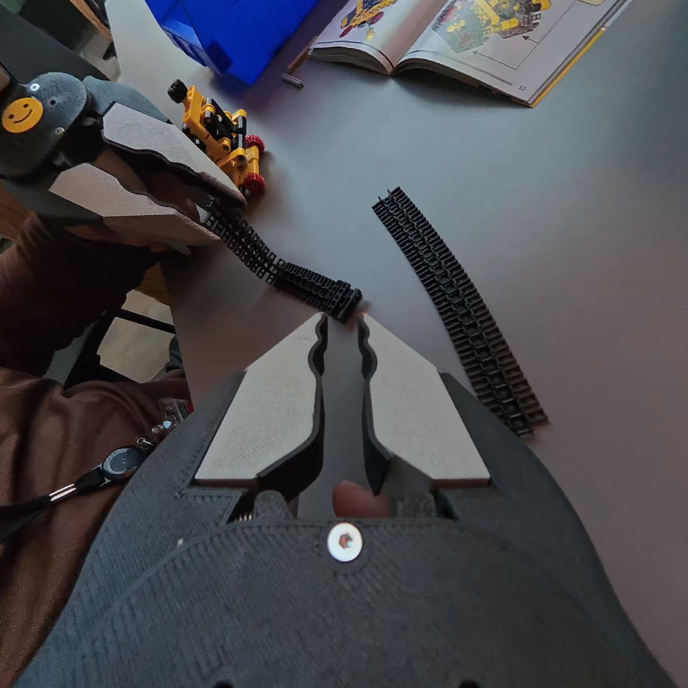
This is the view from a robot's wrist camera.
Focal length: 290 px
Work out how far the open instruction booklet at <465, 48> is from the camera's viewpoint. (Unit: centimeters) In camera coordinates, the open instruction booklet at <465, 48> has a depth of 17.5 centimetres.
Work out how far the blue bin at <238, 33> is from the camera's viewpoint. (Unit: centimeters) In camera coordinates, the blue bin at <238, 33> has a depth of 28.3 centimetres.
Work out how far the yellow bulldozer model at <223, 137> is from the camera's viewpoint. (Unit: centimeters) In camera coordinates, the yellow bulldozer model at <223, 137> has a depth of 22.6 centimetres.
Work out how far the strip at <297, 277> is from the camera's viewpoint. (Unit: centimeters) In camera coordinates, the strip at <297, 277> has a depth of 19.7 centimetres.
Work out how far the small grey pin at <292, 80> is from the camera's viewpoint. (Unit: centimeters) In camera coordinates, the small grey pin at <292, 80> has a depth of 27.6 centimetres.
